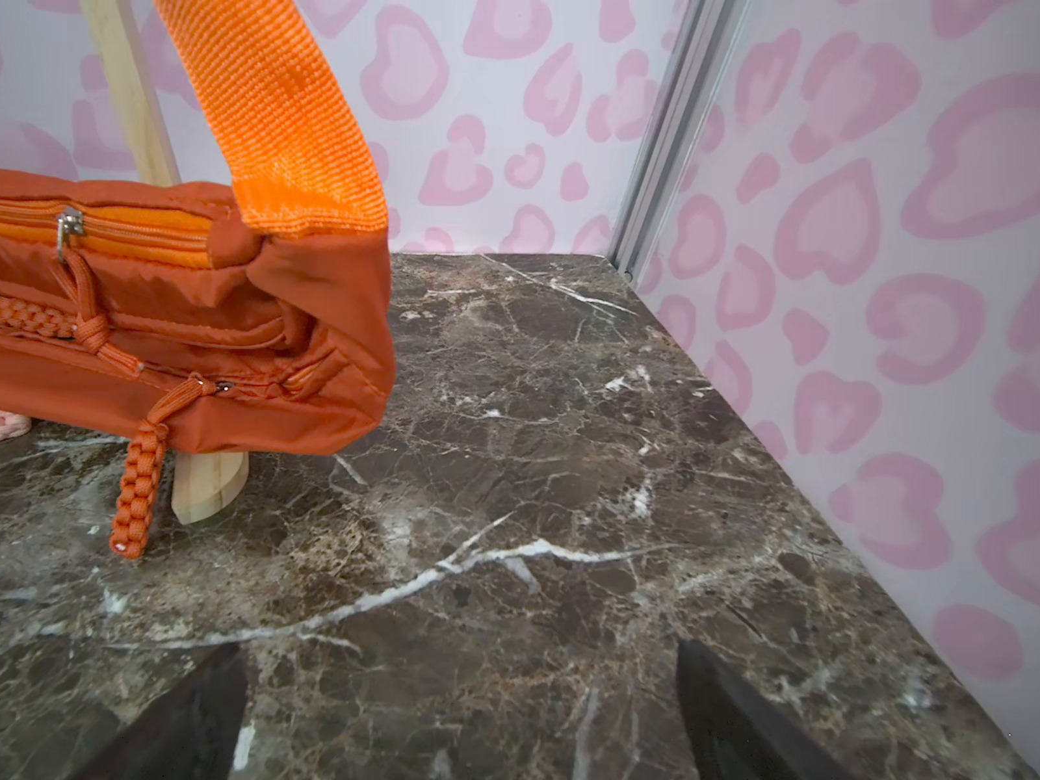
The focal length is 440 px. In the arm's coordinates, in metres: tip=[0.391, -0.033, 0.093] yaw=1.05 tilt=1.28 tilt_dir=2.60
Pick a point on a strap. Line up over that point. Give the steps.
Strap: pixel (286, 131)
Spot straight below the gripper: (451, 739)
Offset right in the picture ≈ -0.051 m
Offset up in the picture ≈ 0.080 m
Picture right, in the arm's axes = (cos(yaw), sin(yaw)) = (cos(1.05), sin(1.05)) = (0.498, 0.867)
Picture up, in the arm's axes = (-sin(yaw), cos(yaw)) = (-0.867, 0.498)
Move = offset right × picture right + offset up × picture up = -0.051 × (0.498, 0.867) + 0.080 × (-0.867, 0.498) = (-0.095, -0.004) m
New position = tip + move = (0.391, -0.033) + (-0.095, -0.004) = (0.296, -0.037) m
Length of the move = √((-0.095)² + (-0.004)²) = 0.095 m
Lined up before moving (within 0.02 m)? 0.095 ≥ 0.02, so no
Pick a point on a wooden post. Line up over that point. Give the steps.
Wooden post: pixel (208, 483)
Spot straight below the gripper: (451, 739)
Offset right in the picture ≈ -0.115 m
Offset up in the picture ≈ 0.086 m
Picture right, in the arm's axes = (cos(yaw), sin(yaw)) = (cos(1.05), sin(1.05)) = (0.498, 0.867)
Picture up, in the arm's axes = (-sin(yaw), cos(yaw)) = (-0.867, 0.498)
Move = offset right × picture right + offset up × picture up = -0.115 × (0.498, 0.867) + 0.086 × (-0.867, 0.498) = (-0.132, -0.057) m
New position = tip + move = (0.391, -0.033) + (-0.132, -0.057) = (0.259, -0.090) m
Length of the move = √((-0.132)² + (-0.057)²) = 0.144 m
Lined up before moving (within 0.02 m)? 0.144 ≥ 0.02, so no
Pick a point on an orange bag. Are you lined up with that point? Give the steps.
Orange bag: pixel (178, 318)
Spot straight below the gripper: (451, 739)
Offset right in the picture ≈ -0.112 m
Offset up in the picture ≈ 0.104 m
Picture right, in the arm's axes = (cos(yaw), sin(yaw)) = (cos(1.05), sin(1.05)) = (0.498, 0.867)
Picture up, in the arm's axes = (-sin(yaw), cos(yaw)) = (-0.867, 0.498)
Move = offset right × picture right + offset up × picture up = -0.112 × (0.498, 0.867) + 0.104 × (-0.867, 0.498) = (-0.146, -0.045) m
New position = tip + move = (0.391, -0.033) + (-0.146, -0.045) = (0.245, -0.078) m
Length of the move = √((-0.146)² + (-0.045)²) = 0.153 m
Lined up (within 0.02 m)? 0.153 ≥ 0.02, so no
